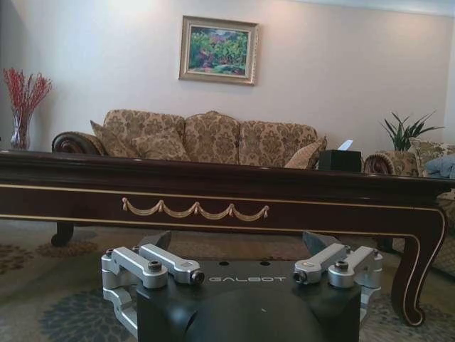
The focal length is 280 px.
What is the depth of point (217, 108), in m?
2.946
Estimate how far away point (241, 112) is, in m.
2.965
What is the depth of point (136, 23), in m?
2.861
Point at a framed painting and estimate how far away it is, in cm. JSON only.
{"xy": [218, 48], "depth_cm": 291.2}
